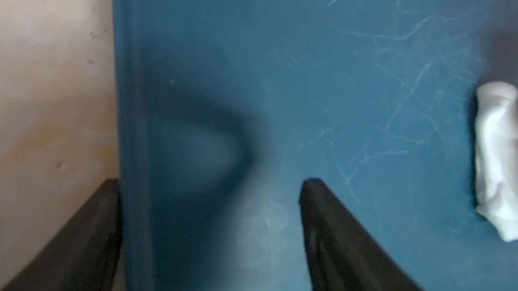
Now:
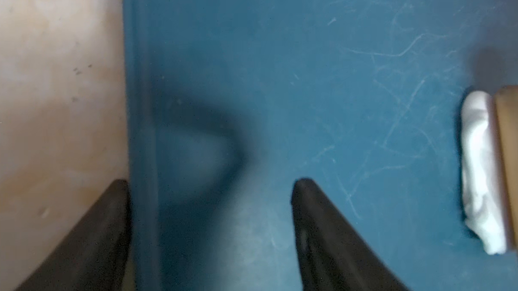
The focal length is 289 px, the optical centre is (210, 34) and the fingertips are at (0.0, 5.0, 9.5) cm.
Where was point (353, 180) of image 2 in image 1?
[353, 164]
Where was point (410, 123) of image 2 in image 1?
[415, 108]
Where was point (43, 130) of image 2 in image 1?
[61, 89]
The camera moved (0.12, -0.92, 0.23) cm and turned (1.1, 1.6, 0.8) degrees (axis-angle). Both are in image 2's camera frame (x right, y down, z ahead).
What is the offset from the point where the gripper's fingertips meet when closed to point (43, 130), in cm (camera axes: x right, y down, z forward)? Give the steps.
Match in image 1: (61, 89)
Lens distortion: small
Without the rotation = (61, 89) rotated by (-1.1, -1.6, -0.8) degrees = (51, 98)
Shift in y = 98 - 130 = -32 px
Pixels from centre = 98 - 34 = 64 px
Depth = (focal length · move down - pixels from centre · move ahead) / shift = (289 · (-0.92) - 64 · 0.23) / (-32) = (-265.88 - 14.72) / (-32) = -280.6 / (-32) = 8.8 cm
Right of the camera = (x - centre x) · depth / focal length = (43 - 210) · 8.8 / 289 = -5.1 cm
Down from the camera = (y - centre y) · depth / focal length = (130 - 34) · 8.8 / 289 = 2.9 cm
From the fingertips = (right, down, depth) - fingertips = (-5.1, 2.9, 8.8) - (0.0, 5.0, 9.5) = (-5.1, -2.1, -0.7) cm
Would the fingertips close on that exact spot? no
